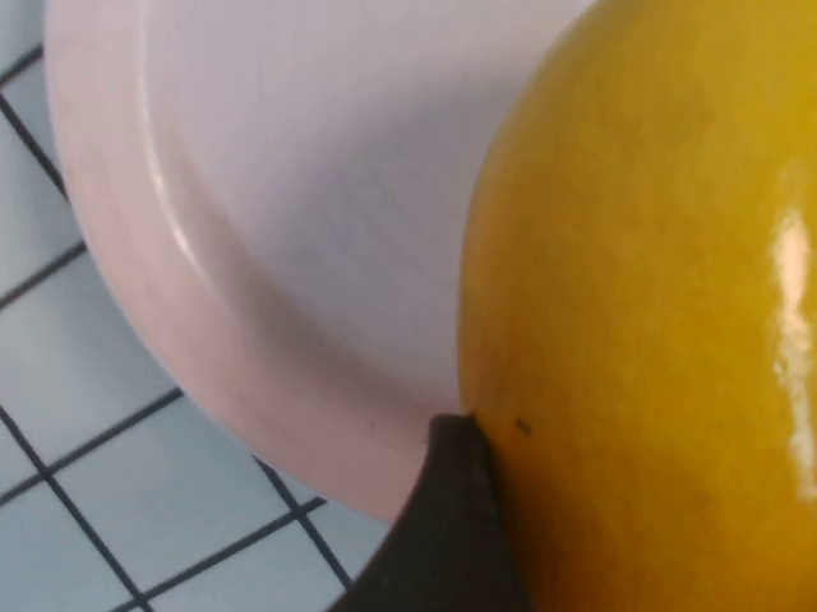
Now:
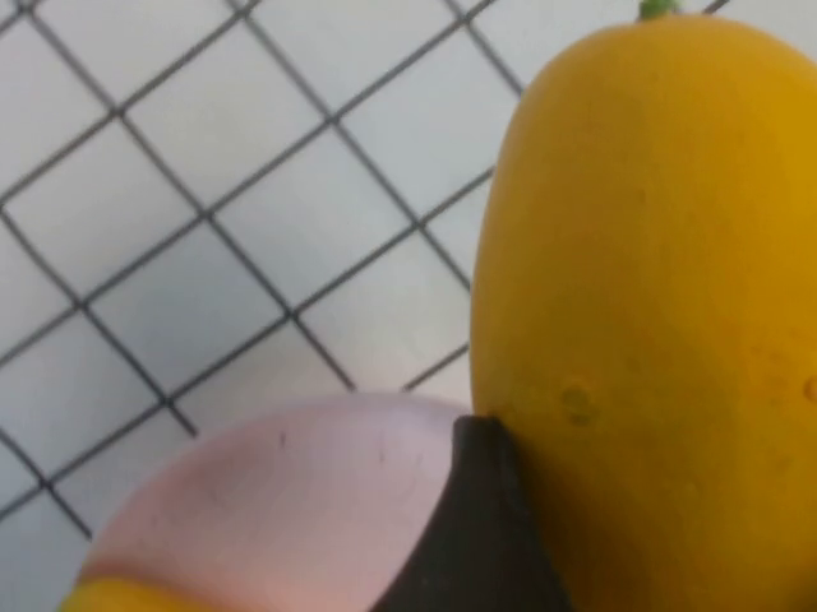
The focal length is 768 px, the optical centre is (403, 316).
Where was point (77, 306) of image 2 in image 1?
out of view
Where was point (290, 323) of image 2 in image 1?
out of view
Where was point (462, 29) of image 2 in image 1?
out of view
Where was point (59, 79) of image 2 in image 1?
out of view
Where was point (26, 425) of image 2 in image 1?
out of view
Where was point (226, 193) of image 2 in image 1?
out of view
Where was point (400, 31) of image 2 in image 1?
out of view
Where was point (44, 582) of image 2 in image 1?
out of view
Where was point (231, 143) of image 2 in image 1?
out of view
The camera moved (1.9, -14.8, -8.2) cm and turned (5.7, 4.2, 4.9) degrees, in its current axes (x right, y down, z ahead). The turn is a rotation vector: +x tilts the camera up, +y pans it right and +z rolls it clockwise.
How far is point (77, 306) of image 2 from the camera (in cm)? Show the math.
In image 1: out of view, so can't triangulate
Depth: about 22.9 cm
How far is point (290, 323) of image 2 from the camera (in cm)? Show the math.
In image 1: out of view, so can't triangulate
Depth: about 22.6 cm
